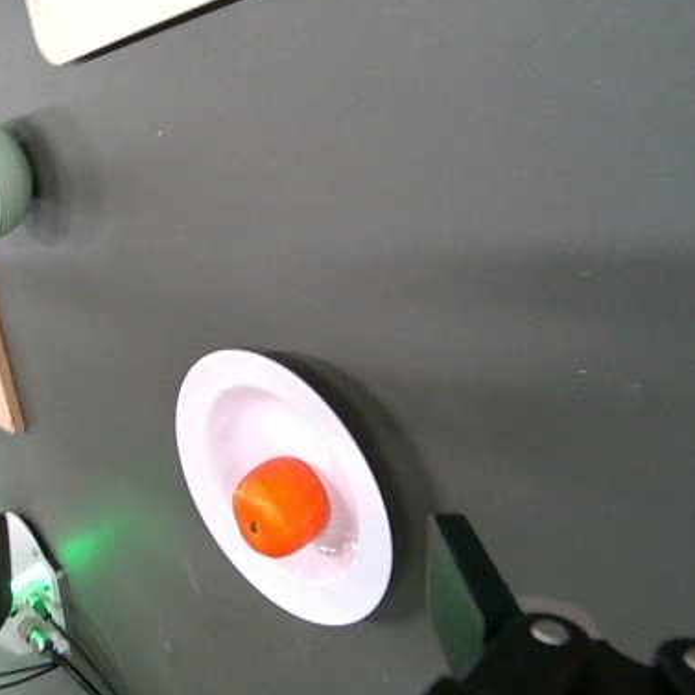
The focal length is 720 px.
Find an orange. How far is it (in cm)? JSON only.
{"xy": [281, 500], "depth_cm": 50.1}
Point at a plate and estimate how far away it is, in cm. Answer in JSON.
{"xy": [249, 412], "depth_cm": 55.7}
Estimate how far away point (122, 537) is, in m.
0.817
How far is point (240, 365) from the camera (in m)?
0.517
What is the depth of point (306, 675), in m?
0.621
